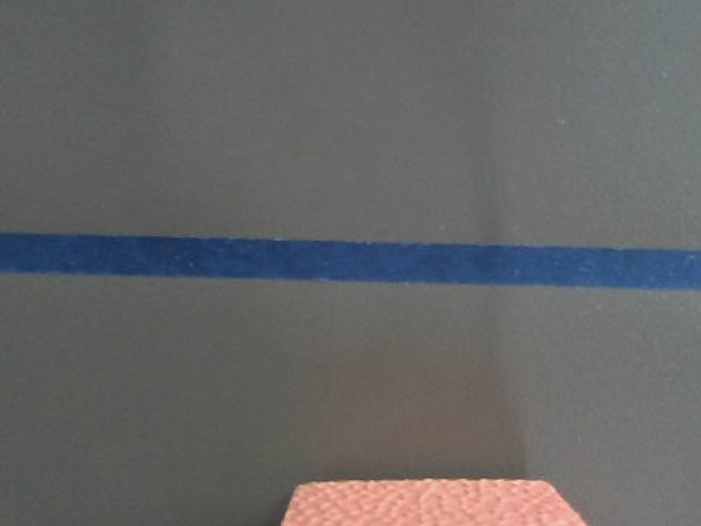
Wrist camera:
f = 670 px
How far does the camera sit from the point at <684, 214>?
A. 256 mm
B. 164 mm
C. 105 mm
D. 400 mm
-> B
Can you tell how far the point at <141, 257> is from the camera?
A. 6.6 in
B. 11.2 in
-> A
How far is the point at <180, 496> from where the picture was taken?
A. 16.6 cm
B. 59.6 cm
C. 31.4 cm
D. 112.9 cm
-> A
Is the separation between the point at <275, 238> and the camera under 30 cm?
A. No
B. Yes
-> B
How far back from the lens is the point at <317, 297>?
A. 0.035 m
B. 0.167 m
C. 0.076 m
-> B
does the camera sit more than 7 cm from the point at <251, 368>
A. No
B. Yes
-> B
